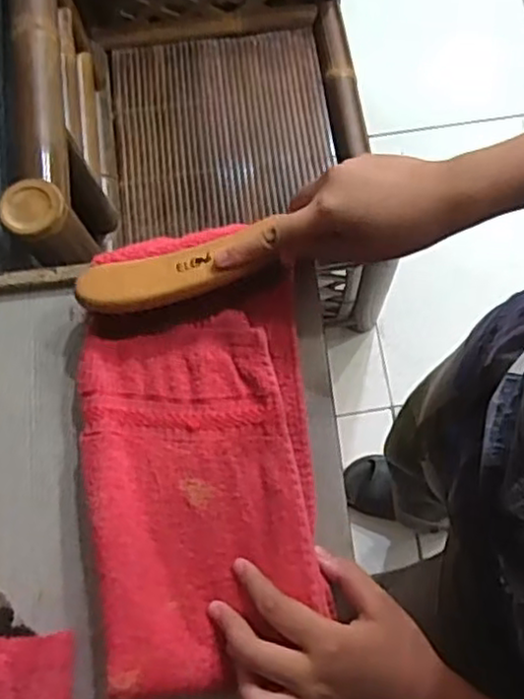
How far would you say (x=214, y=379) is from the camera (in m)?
0.475

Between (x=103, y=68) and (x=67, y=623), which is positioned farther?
(x=103, y=68)

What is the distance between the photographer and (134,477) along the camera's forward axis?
18.24 inches

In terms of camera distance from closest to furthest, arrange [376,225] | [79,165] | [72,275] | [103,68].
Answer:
1. [376,225]
2. [72,275]
3. [79,165]
4. [103,68]

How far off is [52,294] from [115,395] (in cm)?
9.0

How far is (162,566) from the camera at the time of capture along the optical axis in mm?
450

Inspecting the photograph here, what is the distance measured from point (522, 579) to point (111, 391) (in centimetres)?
27.7

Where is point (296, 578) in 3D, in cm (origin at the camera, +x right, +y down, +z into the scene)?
(2.3, 13.9, 43.8)

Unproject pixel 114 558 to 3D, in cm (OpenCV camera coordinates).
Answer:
(-8.8, 12.5, 43.8)

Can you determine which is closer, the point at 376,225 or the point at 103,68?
the point at 376,225

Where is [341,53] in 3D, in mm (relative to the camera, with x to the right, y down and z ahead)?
(134, -498, 1129)

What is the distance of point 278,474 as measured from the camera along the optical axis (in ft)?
1.492

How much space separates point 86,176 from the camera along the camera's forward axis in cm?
99.5

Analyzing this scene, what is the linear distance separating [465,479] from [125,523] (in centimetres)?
21.9

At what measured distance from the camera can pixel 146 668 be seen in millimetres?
425

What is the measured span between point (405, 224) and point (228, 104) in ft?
2.768

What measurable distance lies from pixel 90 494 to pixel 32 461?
0.059 m

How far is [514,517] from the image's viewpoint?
1.176ft

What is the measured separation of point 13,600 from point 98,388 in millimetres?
141

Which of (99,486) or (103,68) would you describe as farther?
(103,68)

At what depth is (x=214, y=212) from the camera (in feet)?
3.840

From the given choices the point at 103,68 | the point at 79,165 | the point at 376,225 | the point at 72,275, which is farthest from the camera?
the point at 103,68

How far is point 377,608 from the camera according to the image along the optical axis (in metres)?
0.436
